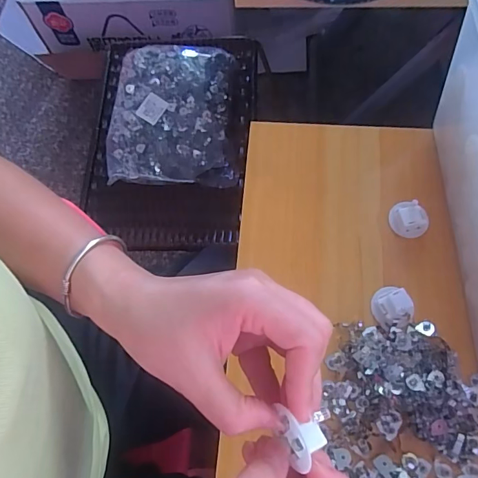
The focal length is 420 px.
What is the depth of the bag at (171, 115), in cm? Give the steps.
Edges: (171, 44), (171, 183)
Actual size ≈ 19.2 cm
Apparent size = 183 - 44 = 139 px
Distance = focal length * actual size / apparent size = 420 * 19.2 / 139 = 58.0 cm
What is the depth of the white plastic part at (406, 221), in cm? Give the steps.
Edges: (387, 219), (428, 219)
Actual size ≈ 3.6 cm
Apparent size = 428 - 387 = 41 px
Distance = focal length * actual size / apparent size = 420 * 3.6 / 41 = 36.9 cm
